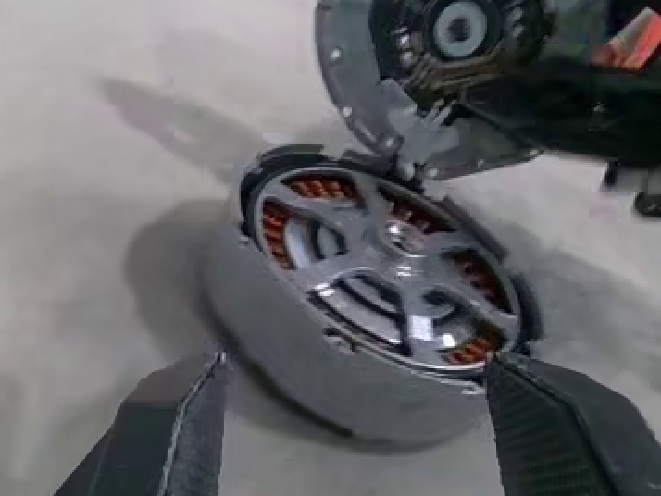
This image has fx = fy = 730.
Question: The lid seen at x=463, y=19 or the spoked rotor seen at x=404, y=263, farther from camera?
Answer: Looks like the lid.

Question: distance camera the surface at x=311, y=293
Answer: Its depth is about 0.175 meters.

Question: the surface at x=71, y=419 further than 0.11 meters from cam
Return a boolean.
Answer: true

Question: Any idea how far the surface at x=308, y=459 is from the lid seen at x=463, y=19?
Answer: About 0.148 meters apart.

Question: Give me the depth of the surface at x=43, y=361.
Answer: Close to 0.154 meters.

